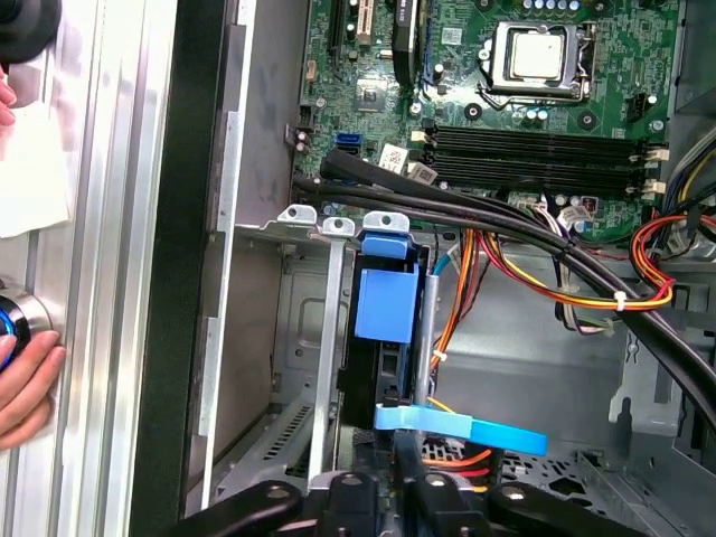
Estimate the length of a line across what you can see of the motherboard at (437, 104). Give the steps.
True span: about 24.7 cm
Edge pixels: (301, 93), (667, 123)
Apparent span = sqrt((667 - 301)^2 + (123 - 93)^2) = 367 px
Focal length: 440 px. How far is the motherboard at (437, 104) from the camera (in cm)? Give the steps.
Depth = focal length * true span / apparent span = 440 * 24.7 / 367 = 29.6 cm
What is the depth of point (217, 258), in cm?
16.3
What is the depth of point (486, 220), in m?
0.24
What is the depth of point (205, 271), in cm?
16.0
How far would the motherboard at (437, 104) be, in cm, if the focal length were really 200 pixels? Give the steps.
Depth = focal length * true span / apparent span = 200 * 24.7 / 367 = 13.5 cm
